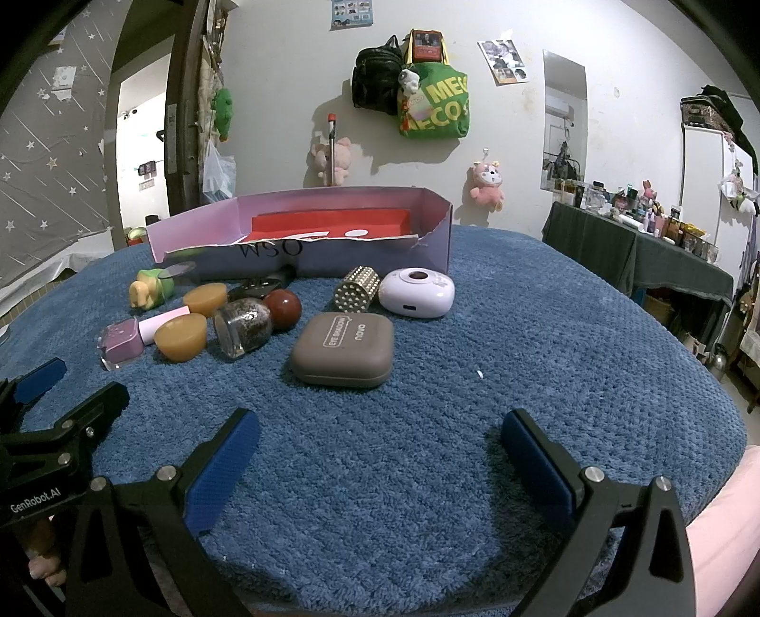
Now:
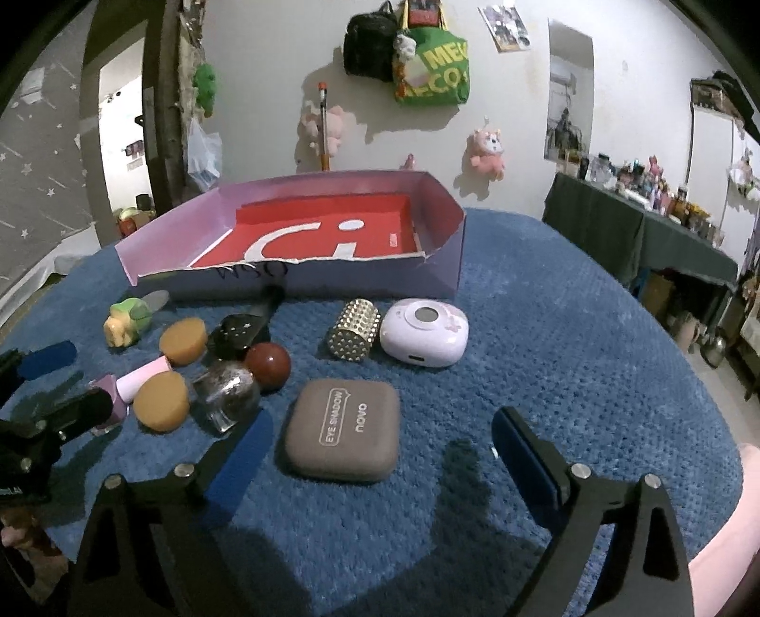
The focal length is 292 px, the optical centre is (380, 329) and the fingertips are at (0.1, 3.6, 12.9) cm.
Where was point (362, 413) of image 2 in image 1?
[361, 329]
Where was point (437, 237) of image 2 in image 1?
[429, 228]
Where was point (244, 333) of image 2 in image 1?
[262, 287]
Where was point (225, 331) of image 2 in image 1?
[246, 286]
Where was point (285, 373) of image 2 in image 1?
[295, 316]
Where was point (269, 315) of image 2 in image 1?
[283, 284]
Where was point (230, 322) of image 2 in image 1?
[250, 281]
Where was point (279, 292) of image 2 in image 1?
[292, 271]
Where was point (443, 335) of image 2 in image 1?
[432, 289]
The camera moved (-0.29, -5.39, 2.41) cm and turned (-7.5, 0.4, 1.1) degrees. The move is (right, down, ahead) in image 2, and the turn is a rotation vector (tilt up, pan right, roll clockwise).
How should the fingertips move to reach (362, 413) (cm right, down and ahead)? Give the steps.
Same point in image 1: (361, 329)
Lens distortion: small
Without the rotation = (361, 329) rotated by (7.5, -0.4, -1.1) degrees = (358, 291)
Parallax in y = 291 − 413 = -122 px
Pixels from centre = 291 − 329 = -38 px
Depth = (focal length × move down − pixels from centre × move ahead) ÷ parallax = (292 × (-5.39) − (-38) × 2.41) ÷ (-122) = (-1573.88 − (-91.58)) ÷ (-122) = -1482.3 ÷ (-122) = 12.2 cm
Right of the camera = (x − centre x) × depth ÷ focal length = (362 − 380) × 12.2 ÷ 292 = -0.8 cm
Down from the camera = (y − centre y) × depth ÷ focal length = (413 − 329) × 12.2 ÷ 292 = 3.5 cm
From the fingertips = (right, down, depth) − fingertips = (-0.8, 3.5, 12.2) − (0.1, 3.6, 12.9) = (-0.9, -0.1, -0.7) cm
Would closing now pinch that exact spot? yes
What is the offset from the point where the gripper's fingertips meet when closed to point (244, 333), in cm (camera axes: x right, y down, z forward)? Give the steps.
Same point in image 1: (262, 287)
Lens distortion: small
Without the rotation = (262, 287) rotated by (7.5, -0.4, -1.1) degrees = (255, 249)
Parallax in y = 249 − 333 = -84 px
Pixels from centre = 249 − 329 = -80 px
Depth = (focal length × move down − pixels from centre × move ahead) ÷ parallax = (292 × (-5.39) − (-80) × 2.41) ÷ (-84) = (-1573.88 − (-192.8)) ÷ (-84) = -1381.08 ÷ (-84) = 16.4 cm
Right of the camera ≈ -8.3 cm
Down from the camera ≈ 0.3 cm
From the fingertips = (right, down, depth) − fingertips = (-8.3, 0.3, 16.4) − (0.1, 3.6, 12.9) = (-8.4, -3.3, 3.5) cm
Would closing now pinch that exact spot? no
